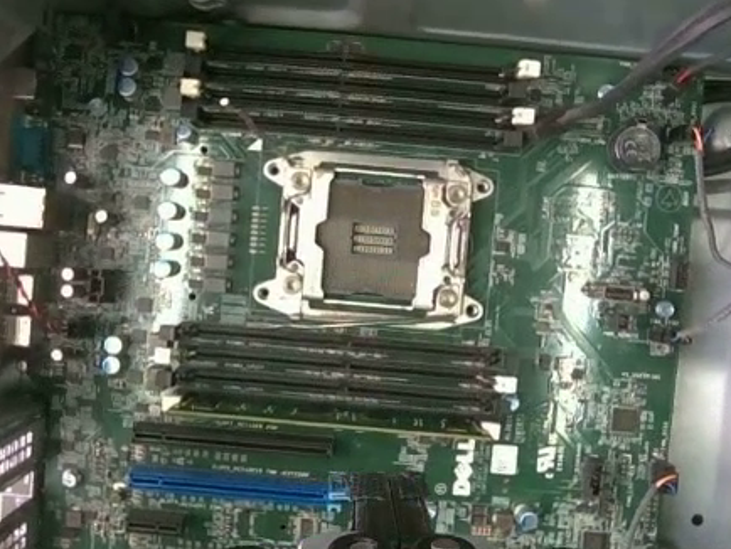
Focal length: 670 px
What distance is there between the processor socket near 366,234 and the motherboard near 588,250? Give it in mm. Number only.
101
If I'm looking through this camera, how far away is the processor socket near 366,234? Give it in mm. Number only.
298
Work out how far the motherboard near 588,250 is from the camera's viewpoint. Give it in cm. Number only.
30.3
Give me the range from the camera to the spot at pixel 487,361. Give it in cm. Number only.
29.8
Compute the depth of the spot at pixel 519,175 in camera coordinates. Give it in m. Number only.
0.302
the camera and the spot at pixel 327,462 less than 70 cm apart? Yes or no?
yes
